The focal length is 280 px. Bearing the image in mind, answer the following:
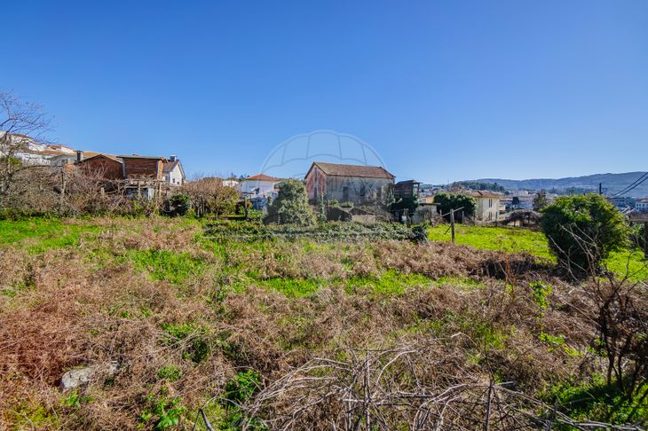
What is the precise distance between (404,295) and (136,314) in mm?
4701

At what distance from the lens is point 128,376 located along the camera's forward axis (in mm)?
3047

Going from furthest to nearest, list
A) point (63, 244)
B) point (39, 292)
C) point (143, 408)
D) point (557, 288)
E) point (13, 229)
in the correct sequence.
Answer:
1. point (13, 229)
2. point (63, 244)
3. point (557, 288)
4. point (39, 292)
5. point (143, 408)

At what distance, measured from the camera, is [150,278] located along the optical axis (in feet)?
19.7

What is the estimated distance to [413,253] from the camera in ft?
29.1

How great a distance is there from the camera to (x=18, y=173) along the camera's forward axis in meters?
14.0

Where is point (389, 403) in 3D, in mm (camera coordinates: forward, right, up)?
(1743, 401, -1160)

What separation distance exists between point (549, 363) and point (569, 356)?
44 centimetres

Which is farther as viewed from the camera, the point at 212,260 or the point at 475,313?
the point at 212,260

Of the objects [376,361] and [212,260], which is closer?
[376,361]

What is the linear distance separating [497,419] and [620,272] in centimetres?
911

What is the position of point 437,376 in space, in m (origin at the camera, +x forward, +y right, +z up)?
(2.96, 1.18, -1.68)

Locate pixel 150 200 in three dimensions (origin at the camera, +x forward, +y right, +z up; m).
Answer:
(16.84, -10.31, 0.87)

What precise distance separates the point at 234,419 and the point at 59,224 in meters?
13.2

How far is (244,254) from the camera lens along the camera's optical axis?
8.13m

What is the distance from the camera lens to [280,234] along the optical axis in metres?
10.3

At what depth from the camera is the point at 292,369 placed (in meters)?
3.28

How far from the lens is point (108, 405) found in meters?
2.66

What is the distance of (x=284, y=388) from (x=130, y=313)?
3.46 metres

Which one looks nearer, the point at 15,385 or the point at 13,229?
the point at 15,385

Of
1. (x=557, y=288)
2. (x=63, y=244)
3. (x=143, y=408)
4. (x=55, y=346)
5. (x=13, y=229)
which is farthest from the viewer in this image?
(x=13, y=229)

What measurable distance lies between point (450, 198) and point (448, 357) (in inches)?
1027

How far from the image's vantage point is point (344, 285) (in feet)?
21.2
